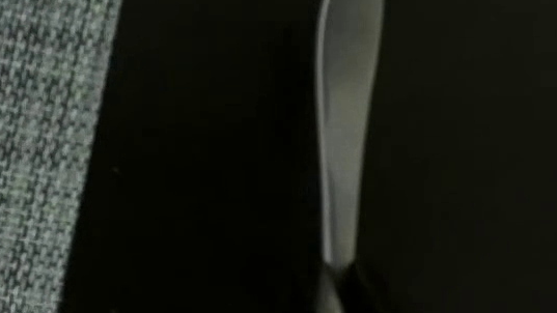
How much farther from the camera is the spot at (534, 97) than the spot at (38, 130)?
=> 28 mm.
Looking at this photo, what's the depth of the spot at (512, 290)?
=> 208 mm.
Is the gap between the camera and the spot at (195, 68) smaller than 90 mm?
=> Nope.
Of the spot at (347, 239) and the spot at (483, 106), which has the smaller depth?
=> The spot at (347, 239).
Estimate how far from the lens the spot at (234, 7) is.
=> 191 mm.
